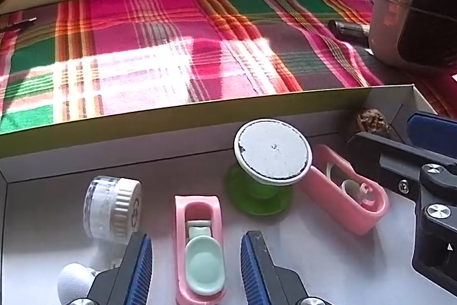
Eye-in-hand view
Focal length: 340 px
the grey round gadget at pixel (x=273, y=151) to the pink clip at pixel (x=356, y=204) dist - 4.7cm.
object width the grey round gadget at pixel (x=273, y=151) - 3.3cm.
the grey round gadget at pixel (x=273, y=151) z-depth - 13.8cm.
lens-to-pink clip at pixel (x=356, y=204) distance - 14.1cm.
